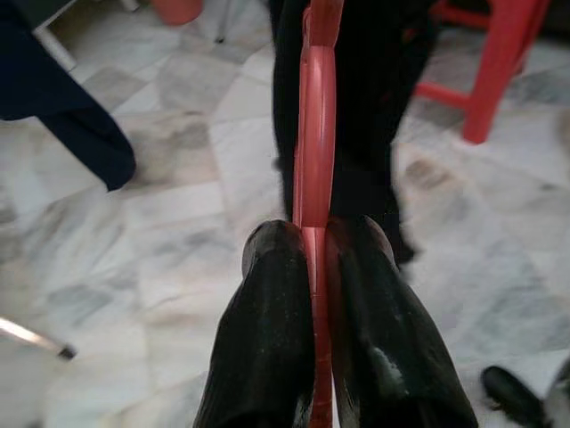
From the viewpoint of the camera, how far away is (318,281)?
86 mm

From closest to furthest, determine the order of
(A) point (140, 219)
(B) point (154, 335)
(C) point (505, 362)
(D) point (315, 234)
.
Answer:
(D) point (315, 234)
(C) point (505, 362)
(B) point (154, 335)
(A) point (140, 219)

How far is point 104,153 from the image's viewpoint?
3.082 ft

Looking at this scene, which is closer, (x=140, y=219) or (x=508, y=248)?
(x=508, y=248)

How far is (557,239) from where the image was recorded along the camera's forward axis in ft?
2.71

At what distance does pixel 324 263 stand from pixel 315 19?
63 millimetres

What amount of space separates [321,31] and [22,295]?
1172 millimetres

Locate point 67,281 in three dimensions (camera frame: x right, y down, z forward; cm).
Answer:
(-59.8, 17.9, 96.8)

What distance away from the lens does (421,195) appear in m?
0.93

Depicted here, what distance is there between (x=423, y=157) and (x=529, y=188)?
0.864ft

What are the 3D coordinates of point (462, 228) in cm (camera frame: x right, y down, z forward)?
(42.3, 3.4, 87.2)

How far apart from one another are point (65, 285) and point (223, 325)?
42.86 inches

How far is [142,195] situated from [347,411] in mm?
1087

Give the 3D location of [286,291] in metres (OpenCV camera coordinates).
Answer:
(0.000, 0.013, 0.063)

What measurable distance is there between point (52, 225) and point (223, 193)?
53.3 cm

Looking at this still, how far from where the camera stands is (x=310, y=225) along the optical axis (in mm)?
91

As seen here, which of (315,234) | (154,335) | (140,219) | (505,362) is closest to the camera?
(315,234)

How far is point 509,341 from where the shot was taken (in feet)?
2.44

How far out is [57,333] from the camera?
906 millimetres

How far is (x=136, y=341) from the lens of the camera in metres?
0.86

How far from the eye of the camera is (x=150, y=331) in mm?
870

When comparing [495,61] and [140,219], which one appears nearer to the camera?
[495,61]

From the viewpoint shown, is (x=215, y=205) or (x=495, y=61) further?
(x=215, y=205)
